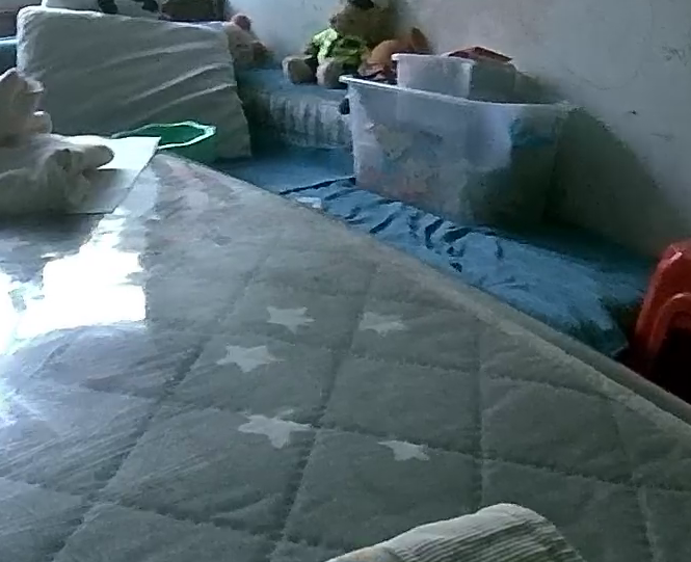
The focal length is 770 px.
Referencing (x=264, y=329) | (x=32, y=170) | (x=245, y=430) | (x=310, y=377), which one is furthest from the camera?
(x=32, y=170)

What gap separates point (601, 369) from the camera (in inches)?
11.66

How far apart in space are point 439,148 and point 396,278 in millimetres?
1182

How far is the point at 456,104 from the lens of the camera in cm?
144.0

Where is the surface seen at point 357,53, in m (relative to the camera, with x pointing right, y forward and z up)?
(0.045, 1.913, 0.581)

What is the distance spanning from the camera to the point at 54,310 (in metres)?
0.305

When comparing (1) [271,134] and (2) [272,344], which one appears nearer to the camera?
(2) [272,344]

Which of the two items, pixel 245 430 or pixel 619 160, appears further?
pixel 619 160

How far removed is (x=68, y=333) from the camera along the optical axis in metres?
0.286

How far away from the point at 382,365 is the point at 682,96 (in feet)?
4.280

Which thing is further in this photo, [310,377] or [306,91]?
[306,91]

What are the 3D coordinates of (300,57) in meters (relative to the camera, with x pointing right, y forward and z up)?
(-0.102, 2.024, 0.605)

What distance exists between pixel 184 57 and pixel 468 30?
0.744m

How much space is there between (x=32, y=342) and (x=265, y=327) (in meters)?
0.090

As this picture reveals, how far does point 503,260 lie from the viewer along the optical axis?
1311 millimetres

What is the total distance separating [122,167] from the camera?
53.8cm

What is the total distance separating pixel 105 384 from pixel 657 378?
3.427 ft

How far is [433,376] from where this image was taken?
0.273m

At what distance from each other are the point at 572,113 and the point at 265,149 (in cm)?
80.1

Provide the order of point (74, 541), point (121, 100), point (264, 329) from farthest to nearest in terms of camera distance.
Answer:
point (121, 100), point (264, 329), point (74, 541)

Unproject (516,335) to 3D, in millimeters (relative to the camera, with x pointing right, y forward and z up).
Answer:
(70, 313, -20)

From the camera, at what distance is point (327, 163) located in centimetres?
184.4

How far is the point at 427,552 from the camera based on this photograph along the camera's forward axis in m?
0.155
